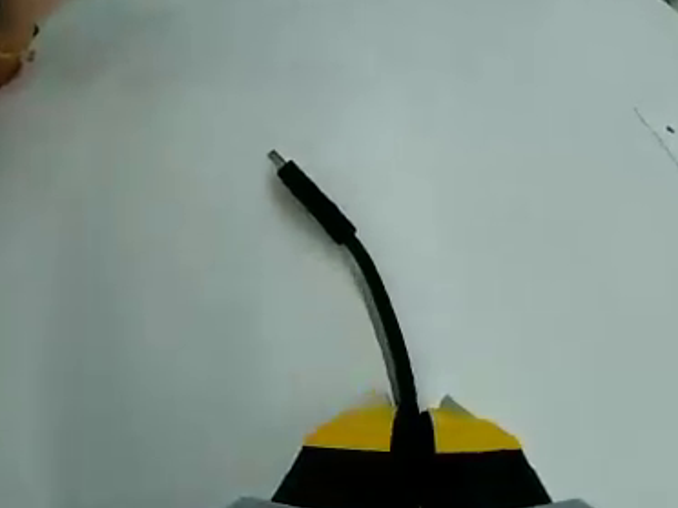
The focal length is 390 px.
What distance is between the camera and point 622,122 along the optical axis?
8.48 inches

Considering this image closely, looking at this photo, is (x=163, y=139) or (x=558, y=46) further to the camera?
(x=558, y=46)

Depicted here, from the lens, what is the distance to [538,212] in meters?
0.17

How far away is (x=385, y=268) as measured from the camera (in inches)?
6.03

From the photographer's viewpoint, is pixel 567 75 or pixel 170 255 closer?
pixel 170 255

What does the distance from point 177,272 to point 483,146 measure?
164 millimetres

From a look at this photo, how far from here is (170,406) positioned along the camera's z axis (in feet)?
0.41

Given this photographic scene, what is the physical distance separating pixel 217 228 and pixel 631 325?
0.19 metres

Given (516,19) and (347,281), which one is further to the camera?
(516,19)

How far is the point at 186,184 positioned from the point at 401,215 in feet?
0.34

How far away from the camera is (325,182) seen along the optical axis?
0.575ft

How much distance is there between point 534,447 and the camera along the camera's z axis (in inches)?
4.52

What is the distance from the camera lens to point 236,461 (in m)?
0.12

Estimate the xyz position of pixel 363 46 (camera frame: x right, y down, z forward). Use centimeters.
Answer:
(1.3, -14.4, 24.1)

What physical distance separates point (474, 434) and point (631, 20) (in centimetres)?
60.5

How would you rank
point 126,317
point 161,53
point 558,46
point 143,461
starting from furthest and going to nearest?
point 558,46 → point 161,53 → point 126,317 → point 143,461

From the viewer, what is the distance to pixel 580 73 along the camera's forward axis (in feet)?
0.81

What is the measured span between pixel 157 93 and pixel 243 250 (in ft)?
0.45

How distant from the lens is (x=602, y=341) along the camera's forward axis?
0.440ft

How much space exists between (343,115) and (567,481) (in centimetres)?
20.3

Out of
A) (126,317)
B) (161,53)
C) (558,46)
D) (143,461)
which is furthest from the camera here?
(558,46)

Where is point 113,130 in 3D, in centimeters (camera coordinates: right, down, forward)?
(-13.9, -6.9, 19.5)

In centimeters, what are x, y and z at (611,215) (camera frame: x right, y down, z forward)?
(14.5, -1.9, 16.9)
